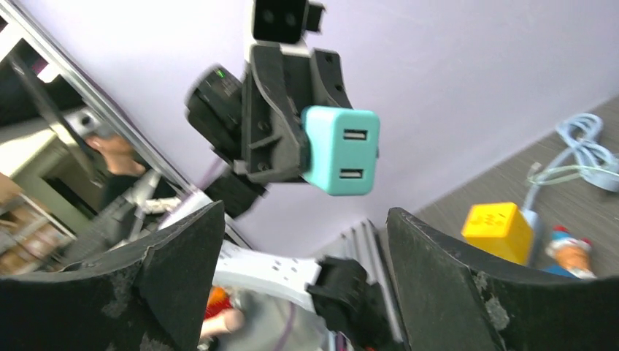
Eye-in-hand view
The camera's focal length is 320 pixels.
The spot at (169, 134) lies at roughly 705 mm from the camera.
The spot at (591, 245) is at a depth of 402 mm.
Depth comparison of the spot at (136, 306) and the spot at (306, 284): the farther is the spot at (306, 284).
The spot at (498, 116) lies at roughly 674 mm from the camera.
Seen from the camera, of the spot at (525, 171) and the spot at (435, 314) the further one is the spot at (525, 171).
